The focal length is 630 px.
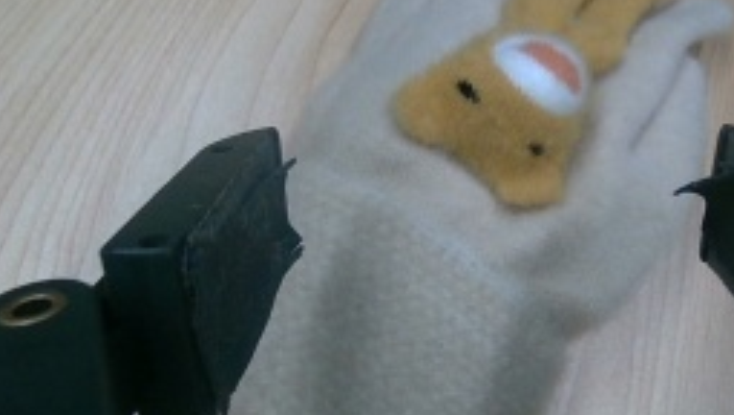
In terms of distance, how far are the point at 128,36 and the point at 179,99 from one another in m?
0.030

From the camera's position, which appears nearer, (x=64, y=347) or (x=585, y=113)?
(x=64, y=347)

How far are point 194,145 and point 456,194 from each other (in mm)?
90

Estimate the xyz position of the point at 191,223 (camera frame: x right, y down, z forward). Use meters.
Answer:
(-0.020, 0.002, 0.076)

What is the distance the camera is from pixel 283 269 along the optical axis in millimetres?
102

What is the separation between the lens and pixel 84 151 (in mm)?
184

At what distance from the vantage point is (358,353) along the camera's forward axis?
0.122 metres

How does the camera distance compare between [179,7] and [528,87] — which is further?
[179,7]

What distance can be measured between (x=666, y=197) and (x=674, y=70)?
44mm

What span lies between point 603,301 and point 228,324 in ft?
0.278

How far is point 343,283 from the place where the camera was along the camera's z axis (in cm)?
12.5

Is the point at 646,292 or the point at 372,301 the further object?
the point at 646,292

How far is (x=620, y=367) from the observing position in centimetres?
15.7

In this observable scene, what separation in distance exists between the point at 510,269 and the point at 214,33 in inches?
5.05

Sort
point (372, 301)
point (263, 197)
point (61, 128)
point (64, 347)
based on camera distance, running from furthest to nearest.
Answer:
1. point (61, 128)
2. point (372, 301)
3. point (263, 197)
4. point (64, 347)

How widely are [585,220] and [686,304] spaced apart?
58 millimetres

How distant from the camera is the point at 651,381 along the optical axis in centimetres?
15.5

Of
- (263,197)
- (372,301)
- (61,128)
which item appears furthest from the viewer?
(61,128)

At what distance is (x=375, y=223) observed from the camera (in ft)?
0.416

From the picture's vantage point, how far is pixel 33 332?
0.069 metres

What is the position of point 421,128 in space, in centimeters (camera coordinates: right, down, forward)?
(1.2, -1.6, 12.9)

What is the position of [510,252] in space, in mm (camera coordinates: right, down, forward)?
(30, 9, 126)

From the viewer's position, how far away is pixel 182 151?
0.605ft
